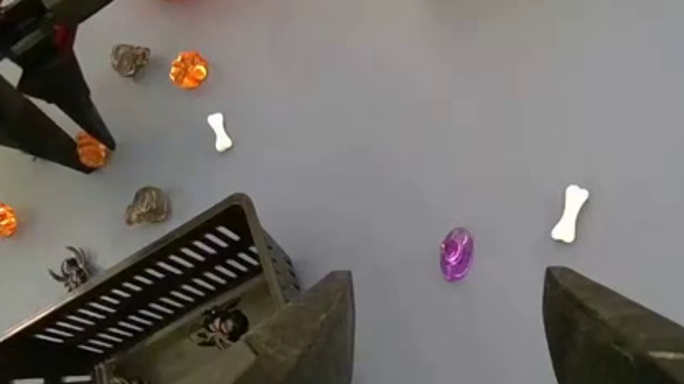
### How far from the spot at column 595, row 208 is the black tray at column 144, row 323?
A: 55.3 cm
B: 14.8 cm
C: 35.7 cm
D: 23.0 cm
D

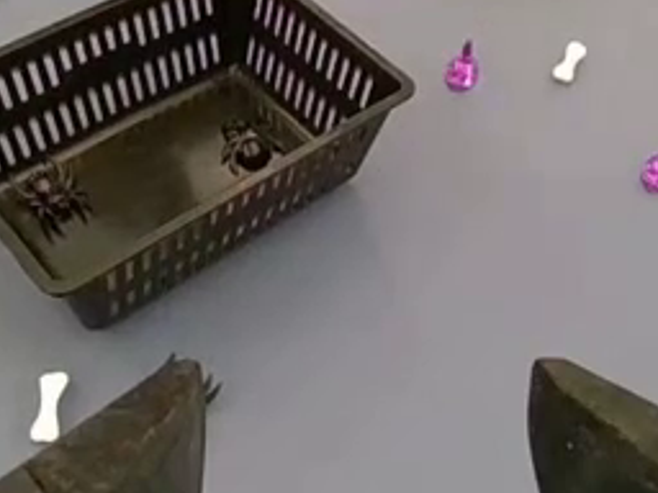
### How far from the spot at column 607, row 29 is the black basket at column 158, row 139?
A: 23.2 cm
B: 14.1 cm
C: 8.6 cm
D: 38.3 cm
A

